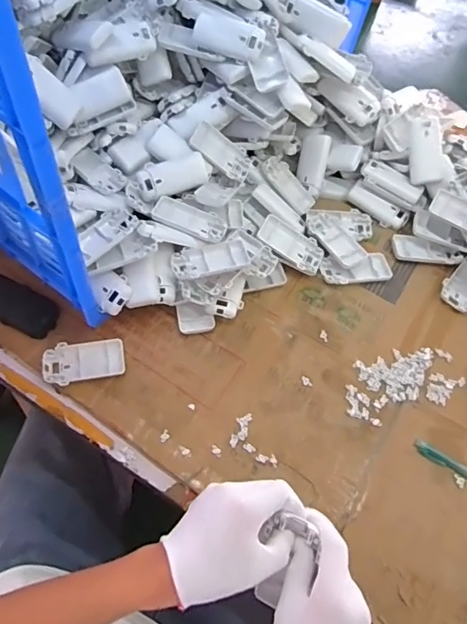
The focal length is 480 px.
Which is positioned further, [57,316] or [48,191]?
[57,316]

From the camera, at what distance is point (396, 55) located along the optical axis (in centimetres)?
202.2

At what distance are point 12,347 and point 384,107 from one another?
0.611 m

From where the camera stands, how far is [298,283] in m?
0.663

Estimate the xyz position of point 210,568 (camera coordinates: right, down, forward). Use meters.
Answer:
(-0.019, 0.208, 0.406)

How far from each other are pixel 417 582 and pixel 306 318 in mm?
303

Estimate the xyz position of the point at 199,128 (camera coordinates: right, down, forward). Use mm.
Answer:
(-46, -247, 634)

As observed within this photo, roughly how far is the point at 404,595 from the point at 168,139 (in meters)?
0.583

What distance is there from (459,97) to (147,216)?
1831 mm

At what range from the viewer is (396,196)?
70.7 cm

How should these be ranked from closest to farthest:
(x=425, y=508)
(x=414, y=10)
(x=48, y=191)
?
(x=48, y=191)
(x=425, y=508)
(x=414, y=10)

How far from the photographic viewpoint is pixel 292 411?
57.9cm

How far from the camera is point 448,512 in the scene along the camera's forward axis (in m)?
0.539

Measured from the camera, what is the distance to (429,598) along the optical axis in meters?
0.507

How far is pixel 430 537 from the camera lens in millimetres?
529

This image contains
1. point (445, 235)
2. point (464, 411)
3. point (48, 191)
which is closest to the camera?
point (48, 191)

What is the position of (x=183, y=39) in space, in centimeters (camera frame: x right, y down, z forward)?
(-6.7, -36.6, 62.6)

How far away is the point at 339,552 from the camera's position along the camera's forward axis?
0.410m

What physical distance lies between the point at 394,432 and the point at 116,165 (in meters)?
0.474

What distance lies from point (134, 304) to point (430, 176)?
455mm

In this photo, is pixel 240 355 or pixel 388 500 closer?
pixel 388 500

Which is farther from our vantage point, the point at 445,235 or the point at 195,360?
the point at 445,235

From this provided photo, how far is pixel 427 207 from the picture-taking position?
0.694 m
